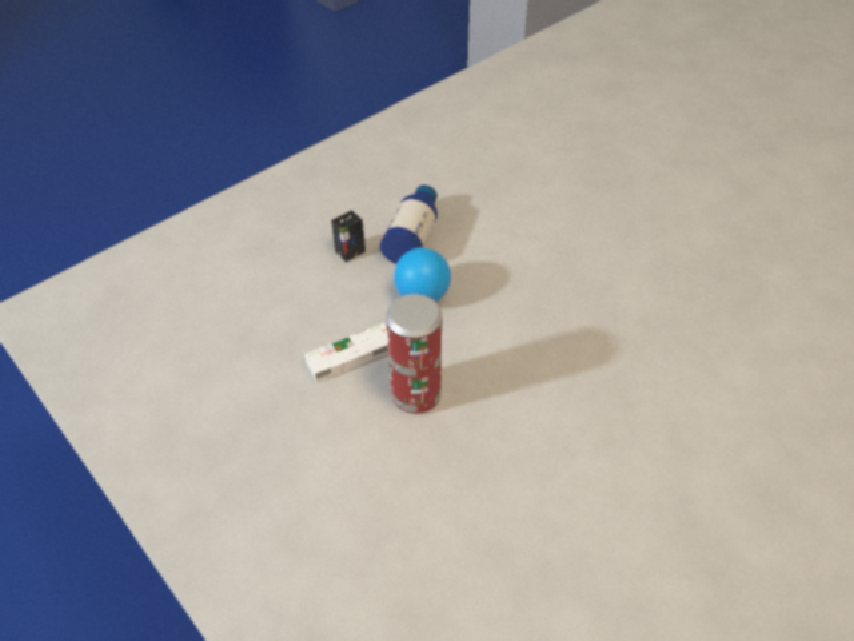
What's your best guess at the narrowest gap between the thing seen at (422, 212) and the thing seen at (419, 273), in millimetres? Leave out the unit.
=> 11
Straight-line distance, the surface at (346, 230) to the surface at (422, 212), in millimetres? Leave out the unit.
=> 97
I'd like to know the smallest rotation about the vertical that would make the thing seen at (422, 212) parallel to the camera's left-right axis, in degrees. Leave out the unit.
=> 73
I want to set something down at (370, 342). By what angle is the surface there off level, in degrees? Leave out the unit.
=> 1
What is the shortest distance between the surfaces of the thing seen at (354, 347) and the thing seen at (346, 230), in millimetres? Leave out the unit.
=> 123
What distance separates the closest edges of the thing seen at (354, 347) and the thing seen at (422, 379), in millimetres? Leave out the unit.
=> 39
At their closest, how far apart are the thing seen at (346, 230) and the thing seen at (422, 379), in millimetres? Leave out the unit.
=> 194
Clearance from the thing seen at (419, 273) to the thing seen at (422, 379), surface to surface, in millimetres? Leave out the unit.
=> 85
